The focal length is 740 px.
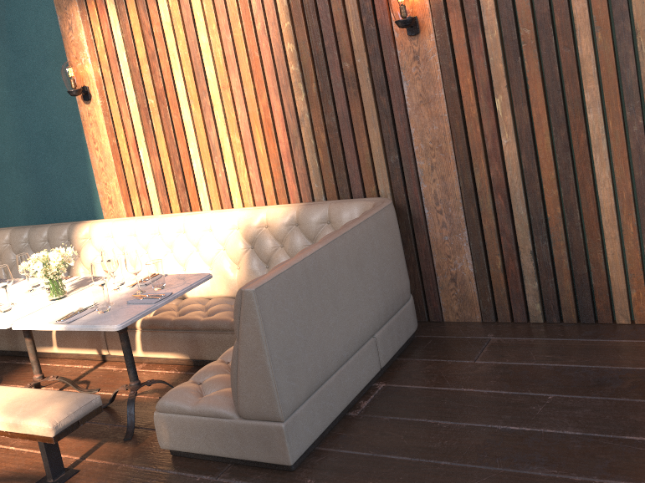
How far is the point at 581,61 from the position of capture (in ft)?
12.7

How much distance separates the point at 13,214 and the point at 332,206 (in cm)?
337

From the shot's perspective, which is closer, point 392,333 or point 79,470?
point 79,470

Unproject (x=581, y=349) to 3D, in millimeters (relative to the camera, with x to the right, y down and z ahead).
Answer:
(1369, 567, 3996)

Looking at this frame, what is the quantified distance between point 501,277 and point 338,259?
47.8 inches

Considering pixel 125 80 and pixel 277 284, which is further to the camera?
pixel 125 80

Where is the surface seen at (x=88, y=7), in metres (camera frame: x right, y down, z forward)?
(-1.75, -1.74, 5.38)

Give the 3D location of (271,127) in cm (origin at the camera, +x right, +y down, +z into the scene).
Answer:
(-34, -77, 492)

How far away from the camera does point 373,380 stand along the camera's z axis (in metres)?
4.06

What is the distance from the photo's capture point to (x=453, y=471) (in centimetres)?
314

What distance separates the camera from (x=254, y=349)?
3226 millimetres

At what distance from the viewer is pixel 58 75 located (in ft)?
19.1

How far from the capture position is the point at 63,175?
611 centimetres

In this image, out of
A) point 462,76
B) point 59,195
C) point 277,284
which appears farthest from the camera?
point 59,195

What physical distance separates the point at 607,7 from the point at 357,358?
2.22 meters

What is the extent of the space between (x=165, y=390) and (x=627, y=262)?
9.03 feet

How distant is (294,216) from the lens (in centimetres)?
482

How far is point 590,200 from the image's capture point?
4.08 m

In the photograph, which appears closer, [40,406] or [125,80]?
[40,406]

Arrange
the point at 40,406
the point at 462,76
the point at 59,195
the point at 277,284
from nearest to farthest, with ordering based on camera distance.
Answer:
the point at 277,284
the point at 40,406
the point at 462,76
the point at 59,195

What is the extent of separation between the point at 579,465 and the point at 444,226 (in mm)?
1831

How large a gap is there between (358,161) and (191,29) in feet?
4.95

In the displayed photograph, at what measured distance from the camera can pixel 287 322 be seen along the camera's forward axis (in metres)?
3.33
